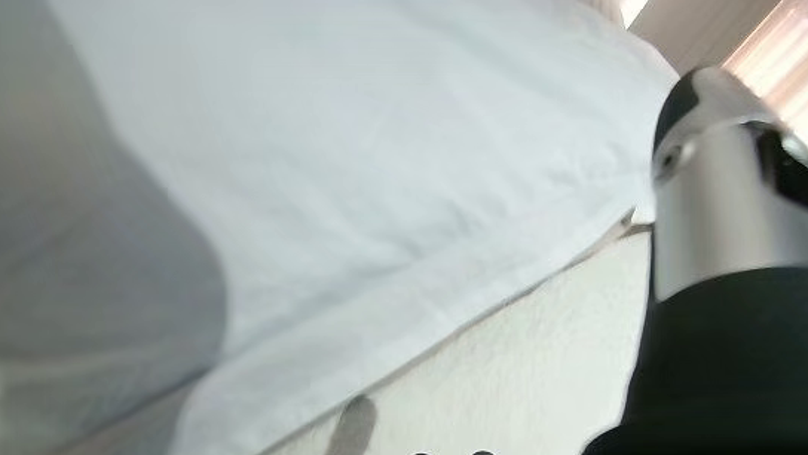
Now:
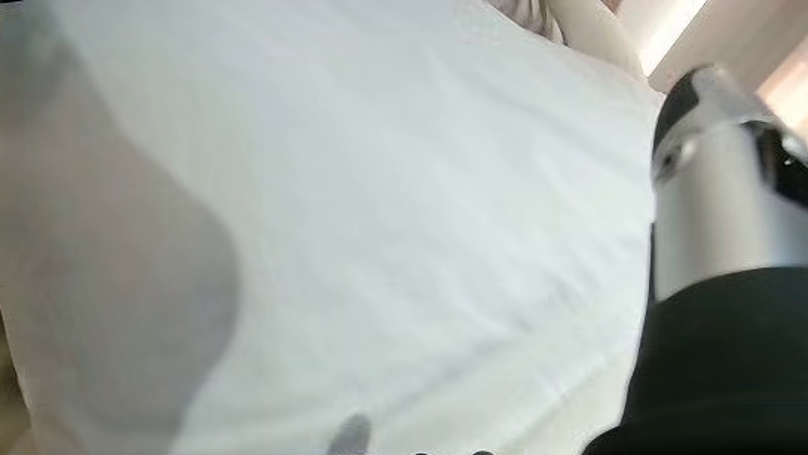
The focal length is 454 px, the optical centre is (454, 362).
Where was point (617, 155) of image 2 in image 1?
[560, 88]
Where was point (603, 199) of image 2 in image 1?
[536, 133]
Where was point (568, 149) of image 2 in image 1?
[502, 79]
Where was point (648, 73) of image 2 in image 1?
[629, 22]
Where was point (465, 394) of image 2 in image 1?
[354, 325]
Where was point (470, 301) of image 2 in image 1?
[365, 229]
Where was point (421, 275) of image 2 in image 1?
[310, 201]
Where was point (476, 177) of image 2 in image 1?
[386, 102]
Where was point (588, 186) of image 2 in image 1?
[521, 118]
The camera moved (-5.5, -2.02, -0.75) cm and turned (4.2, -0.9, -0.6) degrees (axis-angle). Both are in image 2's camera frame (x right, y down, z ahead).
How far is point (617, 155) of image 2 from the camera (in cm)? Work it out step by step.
In image 1: (560, 88)
Lens distortion: small
With the camera's turn undone = (560, 88) rotated by (-4.2, 0.9, 0.6) degrees = (566, 132)
Shift in x = 566 − 617 = -51 px
Pixels from centre = 566 − 454 = 112 px
Depth = (focal length × move right − pixels from centre × move ahead) / shift = (454 × (-5.5) − 112 × (-0.75)) / (-51) = (-2497 − (-84)) / (-51) = -2413 / (-51) = 47.3 cm
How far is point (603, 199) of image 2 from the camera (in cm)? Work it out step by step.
In image 1: (536, 133)
Lens distortion: small
With the camera's turn undone = (536, 133) rotated by (-4.2, 0.9, 0.6) degrees = (543, 174)
Shift in x = 543 − 603 = -60 px
Pixels from centre = 543 − 454 = 89 px
Depth = (focal length × move right − pixels from centre × move ahead) / shift = (454 × (-5.5) − 89 × (-0.75)) / (-60) = (-2497 − (-66.75)) / (-60) = -2430.25 / (-60) = 40.5 cm
